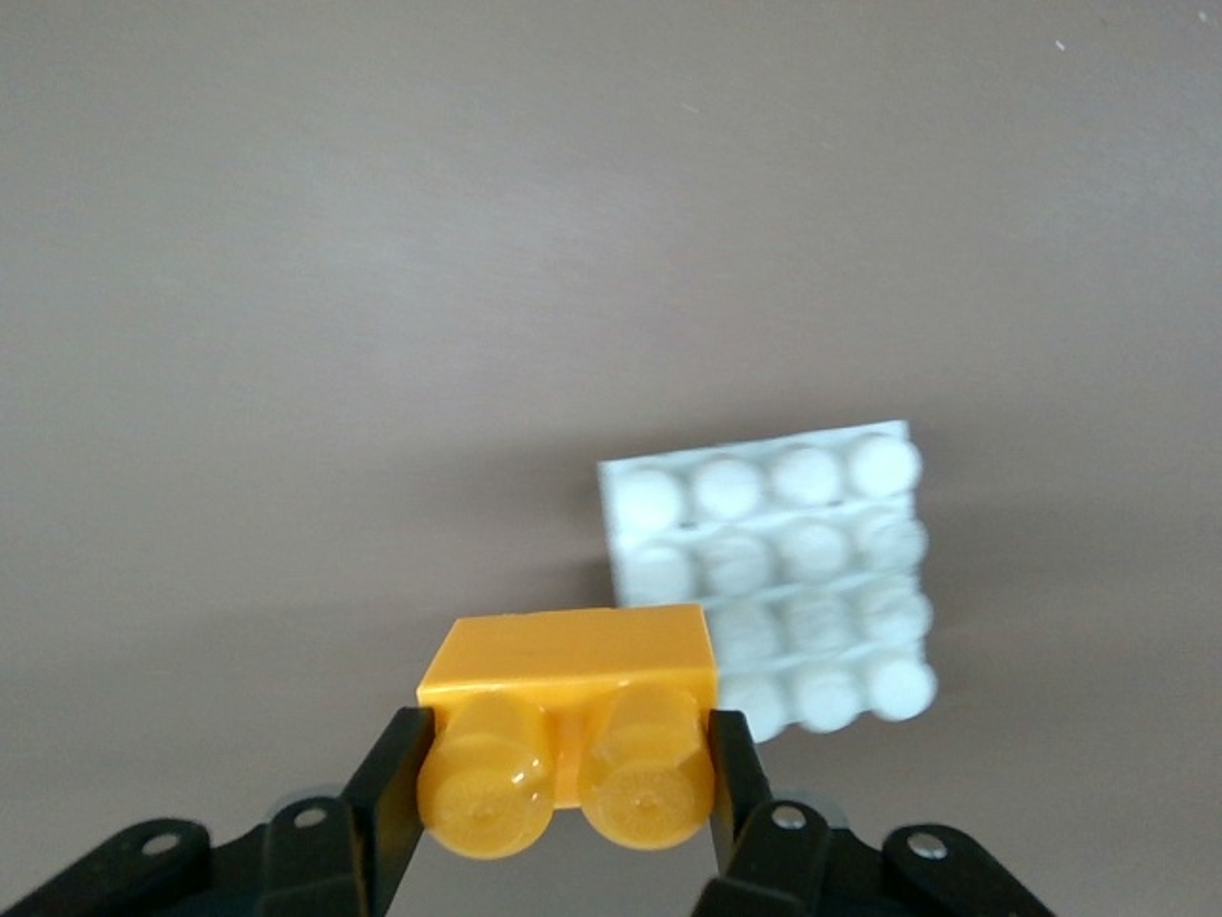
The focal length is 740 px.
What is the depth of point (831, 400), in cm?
31.3
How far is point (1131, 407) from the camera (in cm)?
31.9
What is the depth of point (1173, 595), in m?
0.335
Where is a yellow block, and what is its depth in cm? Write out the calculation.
Pixel: (566, 707)
Edge pixels: (435, 738), (706, 726)
Span in the image = sqrt((706 - 435)**2 + (738 - 726)**2) = 271 px
Physical span ~ 5.2 cm
Distance = focal length * physical span / span in the image = 740 * 5.2 / 271 = 14.2 cm
